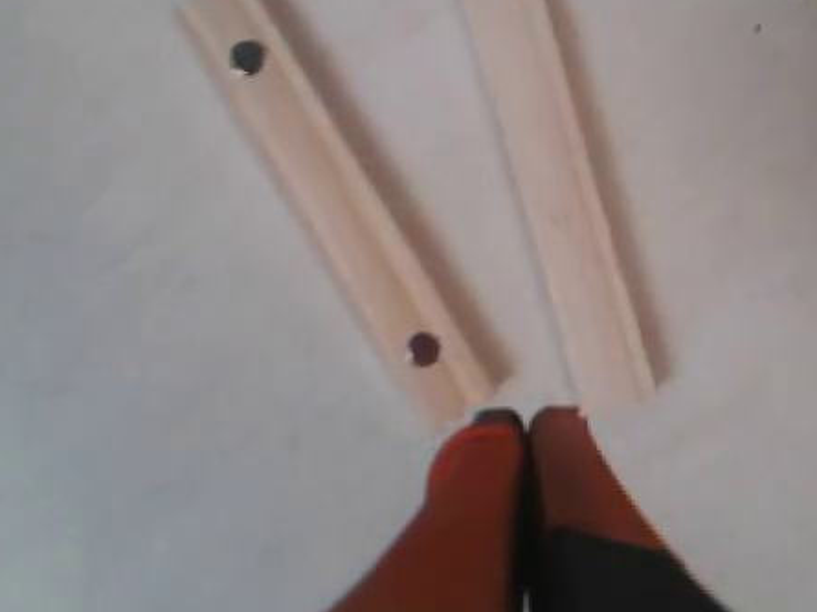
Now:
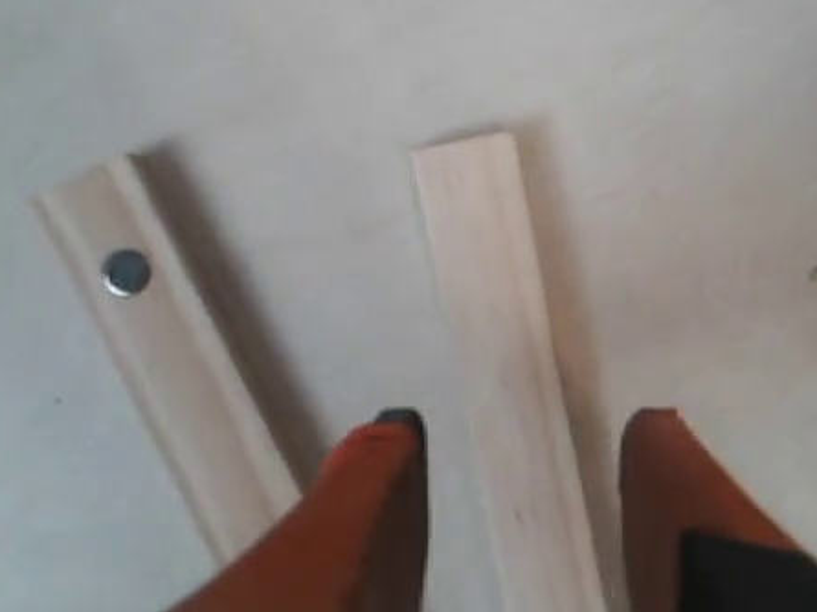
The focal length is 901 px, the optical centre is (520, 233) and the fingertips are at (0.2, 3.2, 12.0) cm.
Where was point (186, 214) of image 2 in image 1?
[288, 17]
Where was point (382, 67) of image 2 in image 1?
out of view
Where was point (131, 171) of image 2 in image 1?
out of view
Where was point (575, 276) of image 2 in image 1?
[580, 43]
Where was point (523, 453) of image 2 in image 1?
[553, 177]
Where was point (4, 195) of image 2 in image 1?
[151, 8]
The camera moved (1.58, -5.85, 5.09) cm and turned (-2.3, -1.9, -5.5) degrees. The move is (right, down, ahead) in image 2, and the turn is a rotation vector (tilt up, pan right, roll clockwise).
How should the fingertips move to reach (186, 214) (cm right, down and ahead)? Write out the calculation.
Same point in image 1: (288, 17)
Lens distortion: small
Without the rotation = (288, 17) rotated by (2.3, 1.9, 5.5) degrees = (341, -40)
Disparity in y = -40 - 214 = -254 px
Pixels from centre = -40 - 233 = -273 px
Depth = (focal length * move down - pixels from centre * move ahead) / disparity = (901 * (-5.85) - (-273) * 5.09) / (-254) = (-5270.85 - (-1389.57)) / (-254) = -3881.28 / (-254) = 15.3 cm
Right of the camera = (x - centre x) * depth / focal length = (186 - 520) * 15.3 / 901 = -5.7 cm
Down from the camera = (y - centre y) * depth / focal length = (214 - 233) * 15.3 / 901 = -0.3 cm
Offset = (right, down, depth) - fingertips = (-5.7, -0.3, 15.3) - (0.2, 3.2, 12.0) = (-5.9, -3.5, 3.3) cm
Between the fingers? no
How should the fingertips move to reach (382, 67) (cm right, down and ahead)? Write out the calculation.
Same point in image 1: out of view, so can't triangulate
Estimated depth ≈ 15.4 cm
Right of the camera = (x - centre x) * depth / focal length = (382 - 520) * 15.4 / 901 = -2.4 cm
Down from the camera = (y - centre y) * depth / focal length = (67 - 233) * 15.4 / 901 = -2.8 cm
Offset = (right, down, depth) - fingertips = (-2.4, -2.8, 15.4) - (0.2, 3.2, 12.0) = (-2.6, -6.0, 3.4) cm
Between the fingers? no
